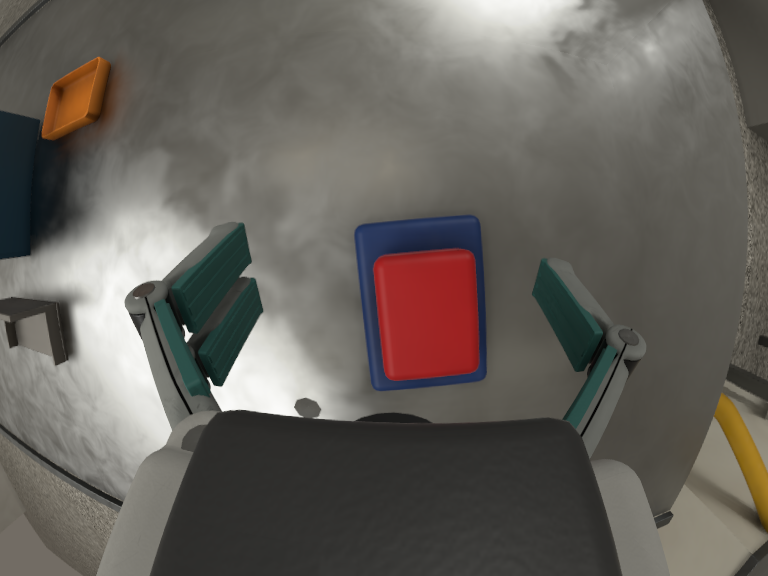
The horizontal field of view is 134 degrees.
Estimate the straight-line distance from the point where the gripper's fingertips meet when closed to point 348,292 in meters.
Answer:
0.166

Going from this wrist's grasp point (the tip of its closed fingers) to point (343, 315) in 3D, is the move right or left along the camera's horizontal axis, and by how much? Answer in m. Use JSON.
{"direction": "left", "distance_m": 0.041}

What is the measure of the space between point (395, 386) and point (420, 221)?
134mm

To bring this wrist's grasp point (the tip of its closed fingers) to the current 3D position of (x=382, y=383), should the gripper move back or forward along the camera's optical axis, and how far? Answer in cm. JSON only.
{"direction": "forward", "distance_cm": 13.1}

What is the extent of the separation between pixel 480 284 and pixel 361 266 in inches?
3.68

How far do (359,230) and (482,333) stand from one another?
12.7 cm

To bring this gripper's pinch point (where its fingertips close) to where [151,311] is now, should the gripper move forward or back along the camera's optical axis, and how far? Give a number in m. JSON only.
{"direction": "back", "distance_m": 0.060}

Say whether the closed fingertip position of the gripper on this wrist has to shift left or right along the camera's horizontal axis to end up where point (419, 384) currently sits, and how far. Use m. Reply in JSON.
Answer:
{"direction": "right", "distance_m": 0.025}

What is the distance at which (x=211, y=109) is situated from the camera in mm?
271

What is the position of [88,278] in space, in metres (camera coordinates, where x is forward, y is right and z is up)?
(0.304, -0.381, 0.012)

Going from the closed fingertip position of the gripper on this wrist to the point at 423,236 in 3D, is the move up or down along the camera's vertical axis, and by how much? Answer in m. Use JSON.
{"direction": "up", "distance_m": 0.032}

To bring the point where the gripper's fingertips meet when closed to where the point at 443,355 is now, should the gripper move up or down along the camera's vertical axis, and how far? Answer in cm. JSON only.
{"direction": "down", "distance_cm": 5.3}

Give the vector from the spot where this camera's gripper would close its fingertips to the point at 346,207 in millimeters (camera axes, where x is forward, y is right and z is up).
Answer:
(150, -38, 64)

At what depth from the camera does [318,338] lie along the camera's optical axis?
30.2 cm

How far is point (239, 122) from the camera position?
0.272 m

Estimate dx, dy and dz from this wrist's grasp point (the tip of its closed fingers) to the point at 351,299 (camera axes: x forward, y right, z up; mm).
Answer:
(162, -34, -17)

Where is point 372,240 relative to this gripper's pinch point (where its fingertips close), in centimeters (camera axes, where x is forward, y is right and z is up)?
(11.4, -1.3, 2.9)

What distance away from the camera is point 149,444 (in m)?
0.337

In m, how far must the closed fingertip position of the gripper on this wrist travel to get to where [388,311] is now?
0.089

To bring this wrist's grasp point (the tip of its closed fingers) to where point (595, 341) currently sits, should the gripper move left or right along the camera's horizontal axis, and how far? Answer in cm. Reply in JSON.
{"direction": "right", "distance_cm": 6.2}
